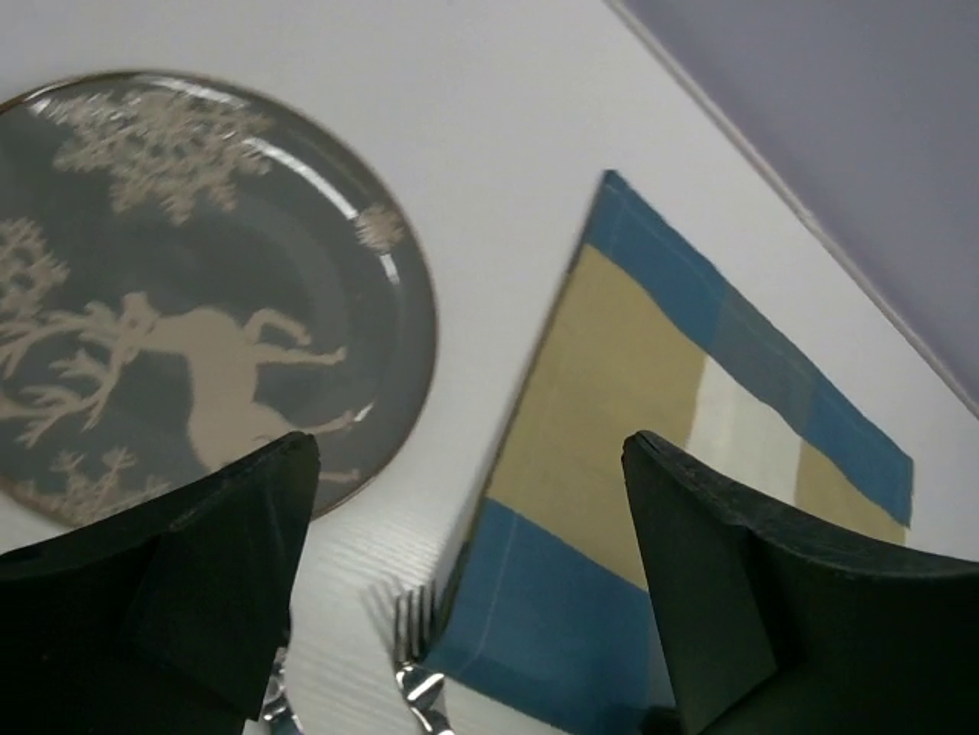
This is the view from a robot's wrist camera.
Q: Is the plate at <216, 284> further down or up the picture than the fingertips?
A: The plate at <216, 284> is further up in the picture.
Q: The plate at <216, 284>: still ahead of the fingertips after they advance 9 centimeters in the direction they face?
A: yes
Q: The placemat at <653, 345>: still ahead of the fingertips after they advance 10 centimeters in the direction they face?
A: yes
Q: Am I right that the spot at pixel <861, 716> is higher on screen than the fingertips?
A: No.
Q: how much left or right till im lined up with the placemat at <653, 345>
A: With respect to the gripper tips, the lateral displacement of the placemat at <653, 345> is 4.9 inches right.
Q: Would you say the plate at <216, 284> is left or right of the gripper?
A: The plate at <216, 284> is positioned to the gripper's left.
